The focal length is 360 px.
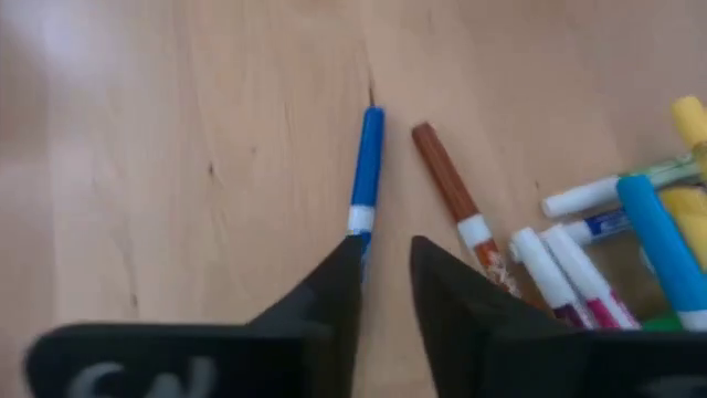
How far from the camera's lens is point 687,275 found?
0.119m

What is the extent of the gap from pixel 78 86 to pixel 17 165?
58 millimetres

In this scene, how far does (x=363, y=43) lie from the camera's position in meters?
0.181

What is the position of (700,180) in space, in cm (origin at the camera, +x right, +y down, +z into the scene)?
(13.3, -0.7, 13.5)

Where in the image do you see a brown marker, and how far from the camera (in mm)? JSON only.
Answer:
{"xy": [458, 199], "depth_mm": 152}

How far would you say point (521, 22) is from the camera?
0.169 meters

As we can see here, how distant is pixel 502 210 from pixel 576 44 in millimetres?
85

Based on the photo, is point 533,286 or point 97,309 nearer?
point 533,286

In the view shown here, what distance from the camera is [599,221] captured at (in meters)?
0.142

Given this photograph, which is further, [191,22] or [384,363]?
[191,22]

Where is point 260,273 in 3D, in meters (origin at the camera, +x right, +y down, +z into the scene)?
(-0.044, 0.035, 0.171)

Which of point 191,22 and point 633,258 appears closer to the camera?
point 633,258

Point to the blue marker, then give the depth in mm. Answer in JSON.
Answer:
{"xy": [365, 166], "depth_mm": 159}

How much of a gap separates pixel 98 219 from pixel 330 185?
129 millimetres

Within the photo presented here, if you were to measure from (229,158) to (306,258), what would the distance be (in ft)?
0.216

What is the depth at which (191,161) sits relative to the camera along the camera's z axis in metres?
0.187

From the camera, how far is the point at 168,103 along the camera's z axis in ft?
0.643

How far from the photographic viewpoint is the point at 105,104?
0.667 ft

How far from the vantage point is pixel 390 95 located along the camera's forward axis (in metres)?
0.174
